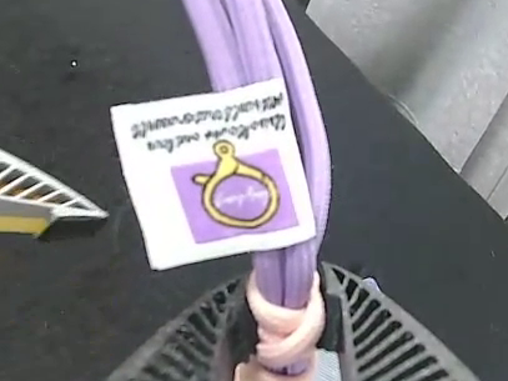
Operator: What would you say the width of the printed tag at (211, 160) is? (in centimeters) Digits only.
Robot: 3.1
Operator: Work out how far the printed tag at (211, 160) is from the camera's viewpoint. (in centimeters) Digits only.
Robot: 10.0
